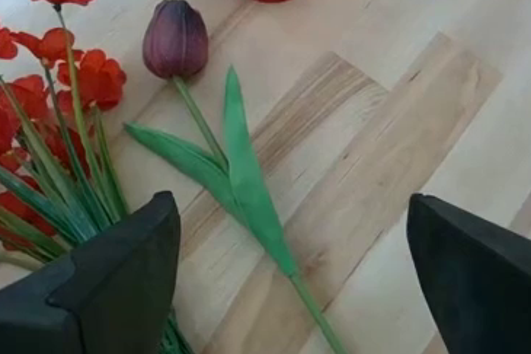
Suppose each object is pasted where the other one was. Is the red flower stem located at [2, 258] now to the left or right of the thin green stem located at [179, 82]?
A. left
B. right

B. right

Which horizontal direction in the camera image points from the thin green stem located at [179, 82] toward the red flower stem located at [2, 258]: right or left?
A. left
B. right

A. left

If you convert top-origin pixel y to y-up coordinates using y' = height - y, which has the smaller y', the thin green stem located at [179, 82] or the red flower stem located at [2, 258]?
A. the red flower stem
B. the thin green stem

A. the red flower stem

